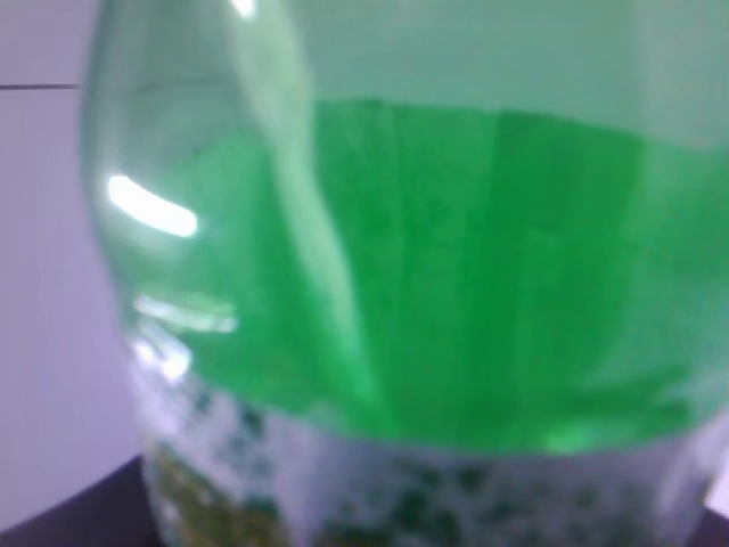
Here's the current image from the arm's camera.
What is the depth value of point column 42, row 82 in m? Number only.
=> 0.357
I want to know how far point column 90, row 422 is from the camera. Answer in m. Number only.
=> 0.443
Along the viewing direction, how far away is point column 52, row 380 in m? Number only.
=> 0.417
Camera-to-point column 24, row 99 range in m? Number only.
=> 0.357
Please report the distance between the lens and point column 3, row 358. Answer in m. Number only.
=> 0.392
What's the 3D distance point column 50, row 189 to point column 90, row 422 in m? Number only.
=> 0.186
How far into the scene is point column 50, row 189, counting from the camera in m? Number only.
=> 0.380
So how far away from us is point column 78, row 388 in this picture in m? Number only.
=> 0.430
